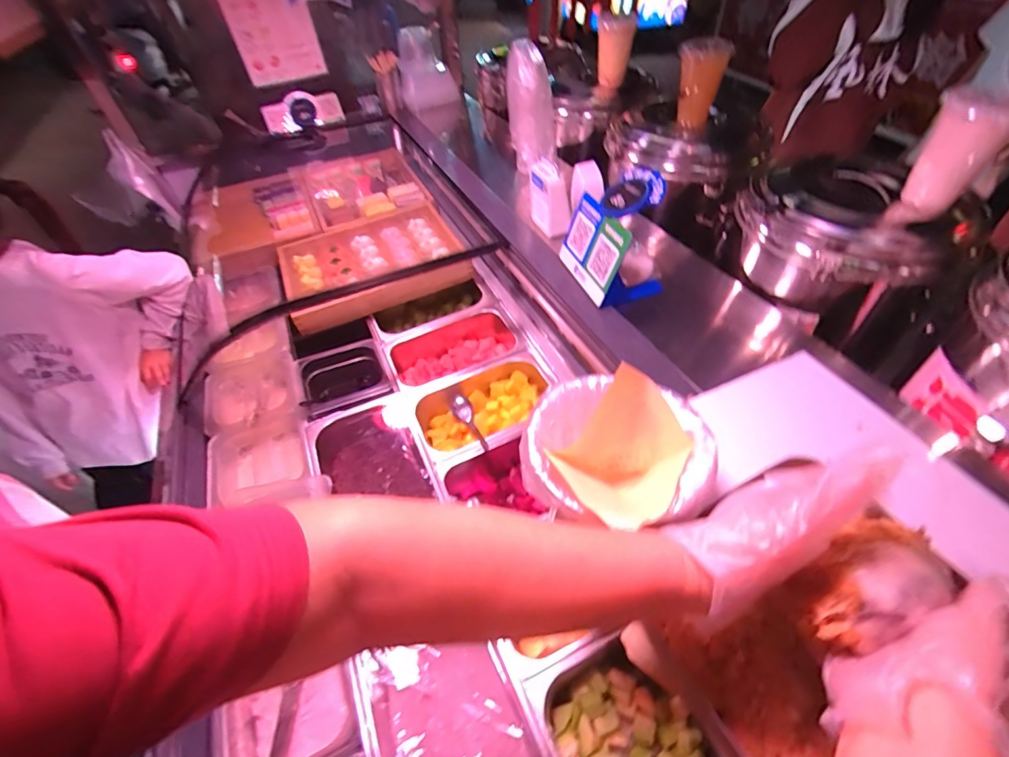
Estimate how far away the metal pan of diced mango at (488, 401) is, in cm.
84.3
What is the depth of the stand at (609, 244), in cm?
73.6
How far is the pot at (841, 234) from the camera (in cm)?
73.3
